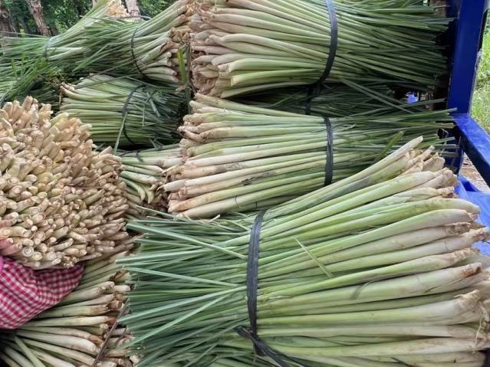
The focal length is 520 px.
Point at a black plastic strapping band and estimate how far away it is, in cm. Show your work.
Position in the image: (253, 274)
Edges: (256, 348), (258, 214)
Size in pixels = √((258 − 256)² + (348 − 214)²) = 134 px
True size ≈ 19.4 cm
Distance from the camera = focal length × true size / size in pixels = 520 × 19.4 / 134 = 75.3 cm
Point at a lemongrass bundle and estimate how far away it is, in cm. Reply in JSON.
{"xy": [334, 286], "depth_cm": 70.8}
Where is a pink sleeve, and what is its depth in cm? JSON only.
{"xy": [24, 293], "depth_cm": 86.6}
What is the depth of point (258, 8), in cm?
100.1
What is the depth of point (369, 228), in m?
0.727
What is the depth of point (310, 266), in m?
0.734
